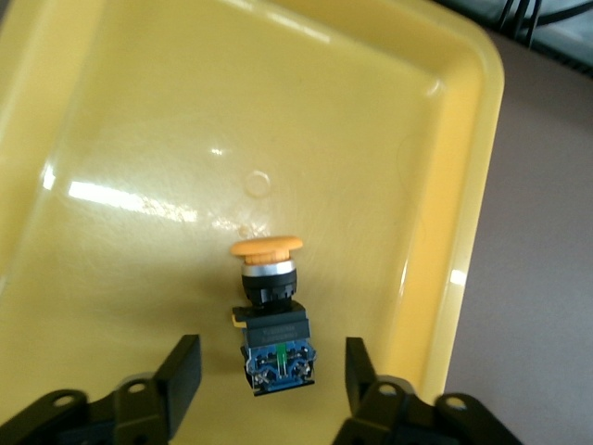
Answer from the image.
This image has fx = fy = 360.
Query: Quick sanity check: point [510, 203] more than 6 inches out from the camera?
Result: Yes.
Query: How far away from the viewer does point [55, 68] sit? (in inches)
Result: 6.9 inches.
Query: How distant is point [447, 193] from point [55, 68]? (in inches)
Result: 9.0 inches.
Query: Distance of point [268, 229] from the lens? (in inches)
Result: 8.5 inches.
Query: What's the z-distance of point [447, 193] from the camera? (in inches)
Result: 9.0 inches.
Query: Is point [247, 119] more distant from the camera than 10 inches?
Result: No.
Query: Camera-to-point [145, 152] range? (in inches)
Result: 7.9 inches.
